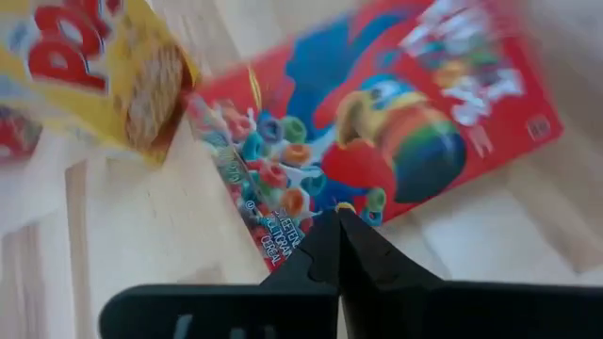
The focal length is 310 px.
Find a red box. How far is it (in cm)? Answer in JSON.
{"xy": [394, 104], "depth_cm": 12.6}
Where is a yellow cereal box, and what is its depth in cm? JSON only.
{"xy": [97, 70], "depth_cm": 13.6}
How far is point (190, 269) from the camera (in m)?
0.153
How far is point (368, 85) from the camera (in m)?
0.128
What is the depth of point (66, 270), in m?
0.166
